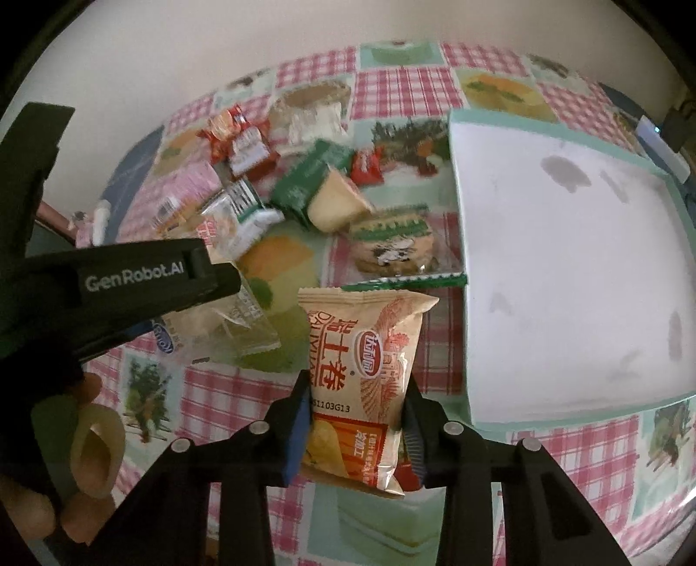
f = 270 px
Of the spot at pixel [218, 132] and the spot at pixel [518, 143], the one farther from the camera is the spot at pixel [218, 132].
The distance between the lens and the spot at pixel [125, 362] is 213mm.
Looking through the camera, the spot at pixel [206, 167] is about 229mm away.
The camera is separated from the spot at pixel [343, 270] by 180mm.
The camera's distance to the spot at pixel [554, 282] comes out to 140mm.
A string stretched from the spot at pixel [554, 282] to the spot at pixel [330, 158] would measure 184mm.
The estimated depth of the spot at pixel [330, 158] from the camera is 183mm.
